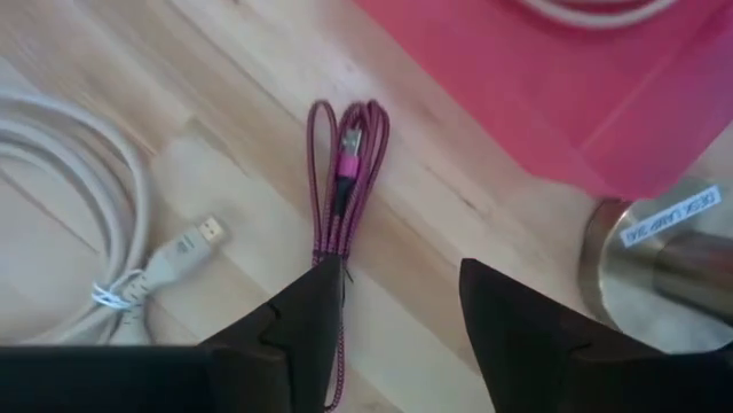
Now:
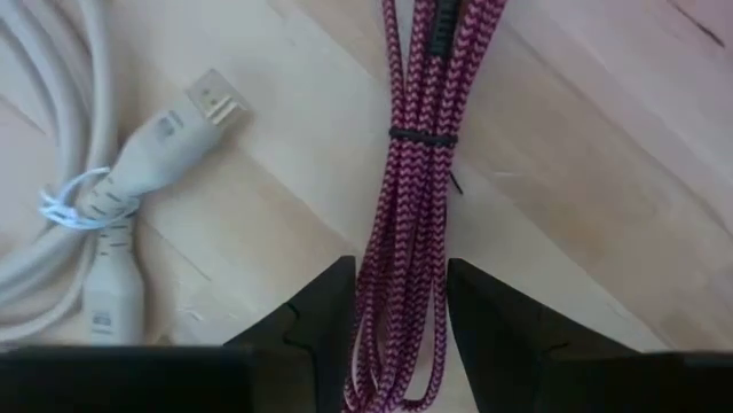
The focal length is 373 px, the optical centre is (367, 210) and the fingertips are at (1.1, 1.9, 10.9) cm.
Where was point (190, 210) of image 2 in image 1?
[187, 294]
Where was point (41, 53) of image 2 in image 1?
[104, 197]
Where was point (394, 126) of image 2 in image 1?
[315, 250]
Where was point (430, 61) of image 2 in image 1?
[333, 217]
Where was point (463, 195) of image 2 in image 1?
[353, 282]
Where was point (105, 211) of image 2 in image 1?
[138, 297]
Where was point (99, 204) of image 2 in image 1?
[135, 292]
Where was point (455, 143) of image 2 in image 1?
[348, 256]
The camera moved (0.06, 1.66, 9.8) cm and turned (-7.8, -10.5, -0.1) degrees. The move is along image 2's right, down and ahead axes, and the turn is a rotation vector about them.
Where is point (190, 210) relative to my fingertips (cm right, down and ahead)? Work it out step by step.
Match in image 1: (187, 294)
Lens distortion: small
Corrected for the turn = (187, 294) rotated by (7.8, 10.5, 0.1) degrees = (268, 238)
Parallax in x = 268 - 190 = 78 px
Pixels from centre = 268 - 367 = -99 px
Depth = (focal length × move right - pixels from centre × move ahead) / parallax = (373 × 0.06 - (-99) × 9.8) / 78 = (22.38 - (-970.2)) / 78 = 992.58 / 78 = 12.7 cm
Right of the camera = (x - centre x) × depth / focal length = (190 - 367) × 12.7 / 373 = -6.0 cm
Down from the camera = (y - centre y) × depth / focal length = (210 - 210) × 12.7 / 373 = 0.0 cm
From the fingertips = (right, down, depth) - fingertips = (-6.0, 0.0, 12.7) - (1.1, 1.9, 10.9) = (-7.1, -1.9, 1.8) cm
Between the fingers? no
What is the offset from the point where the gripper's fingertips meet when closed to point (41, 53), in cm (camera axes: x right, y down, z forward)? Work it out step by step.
Match in image 1: (104, 197)
Lens distortion: small
Corrected for the turn = (104, 197) rotated by (7.8, 10.5, 0.1) degrees = (193, 149)
Parallax in x = 193 - 41 = 152 px
Pixels from centre = 193 - 367 = -174 px
Depth = (focal length × move right - pixels from centre × move ahead) / parallax = (373 × 0.06 - (-174) × 9.8) / 152 = (22.38 - (-1705.2)) / 152 = 1727.58 / 152 = 11.4 cm
Right of the camera = (x - centre x) × depth / focal length = (41 - 367) × 11.4 / 373 = -10.0 cm
Down from the camera = (y - centre y) × depth / focal length = (53 - 210) × 11.4 / 373 = -4.8 cm
From the fingertips = (right, down, depth) - fingertips = (-10.0, -4.8, 11.4) - (1.1, 1.9, 10.9) = (-11.1, -6.7, 0.5) cm
Between the fingers? no
